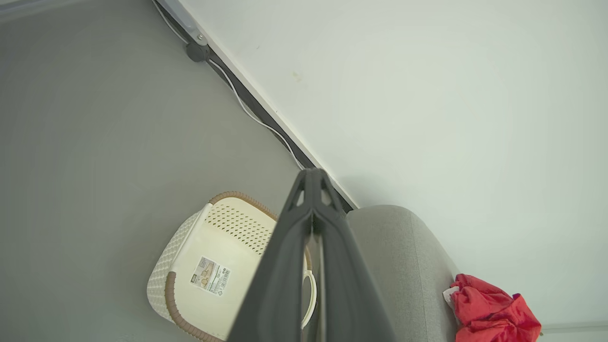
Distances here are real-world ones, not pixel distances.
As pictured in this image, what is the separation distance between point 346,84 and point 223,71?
1.064 feet

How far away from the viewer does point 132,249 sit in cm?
36.2

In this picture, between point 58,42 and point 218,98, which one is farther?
point 218,98

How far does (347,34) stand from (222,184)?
435mm

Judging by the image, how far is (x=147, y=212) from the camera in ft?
1.299

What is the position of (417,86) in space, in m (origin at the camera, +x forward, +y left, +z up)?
(0.549, -0.271, 0.185)

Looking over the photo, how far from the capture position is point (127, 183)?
385mm

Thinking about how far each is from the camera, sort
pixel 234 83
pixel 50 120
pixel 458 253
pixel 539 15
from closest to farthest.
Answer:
1. pixel 50 120
2. pixel 539 15
3. pixel 234 83
4. pixel 458 253

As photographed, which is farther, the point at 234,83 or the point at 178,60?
the point at 234,83

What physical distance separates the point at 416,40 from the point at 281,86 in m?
0.335

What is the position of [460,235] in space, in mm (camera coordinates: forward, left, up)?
(896, -616, -281)

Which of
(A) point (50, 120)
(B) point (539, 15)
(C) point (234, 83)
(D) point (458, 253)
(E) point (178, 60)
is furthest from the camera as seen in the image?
(D) point (458, 253)

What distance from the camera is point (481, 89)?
518mm

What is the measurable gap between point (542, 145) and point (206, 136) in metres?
0.836

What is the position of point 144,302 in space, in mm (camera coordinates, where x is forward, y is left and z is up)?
(350, 247, -216)

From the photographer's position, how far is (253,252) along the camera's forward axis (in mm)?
520

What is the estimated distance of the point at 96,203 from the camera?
1.130ft

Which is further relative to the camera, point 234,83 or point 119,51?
point 234,83

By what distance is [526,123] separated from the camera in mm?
543

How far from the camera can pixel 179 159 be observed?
1.541 ft

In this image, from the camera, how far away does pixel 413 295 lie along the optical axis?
0.481 metres

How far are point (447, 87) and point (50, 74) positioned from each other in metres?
0.761

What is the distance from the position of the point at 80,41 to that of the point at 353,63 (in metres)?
0.535
